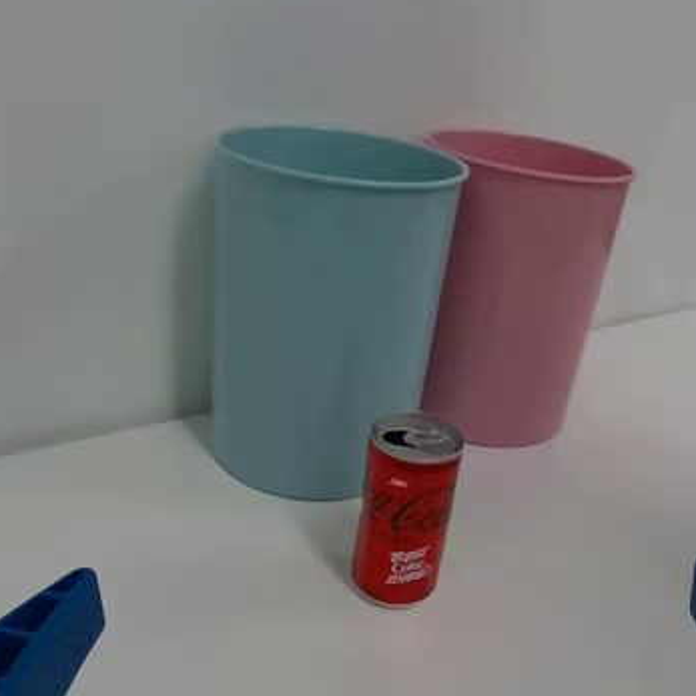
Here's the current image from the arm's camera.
In the real world, how wide is the light blue bin at (327, 281)?
A. 14.4 cm
B. 9.1 cm
C. 23.0 cm
Answer: A. 14.4 cm
Okay, and how long is the light blue bin at (327, 281)?
A. 26.8 cm
B. 56.3 cm
Answer: A. 26.8 cm
Planning a pinch grasp on the small red aluminum can: how wide is it?
A. 10.6 cm
B. 3.2 cm
C. 7.1 cm
D. 4.8 cm
Answer: D. 4.8 cm
Measure the small red aluminum can for me, longest side.
A. 11.0 cm
B. 1.4 cm
C. 5.6 cm
D. 2.8 cm
Answer: A. 11.0 cm
For my depth test, please say which of the pink bin at (532, 241) and the small red aluminum can is the farther object.
A. the pink bin
B. the small red aluminum can
Answer: A. the pink bin
If you stretched a string from the light blue bin at (327, 281) straight to the pink bin at (532, 241), how long would it be?
A. 5.4 cm
B. 9.5 cm
C. 16.8 cm
Answer: C. 16.8 cm
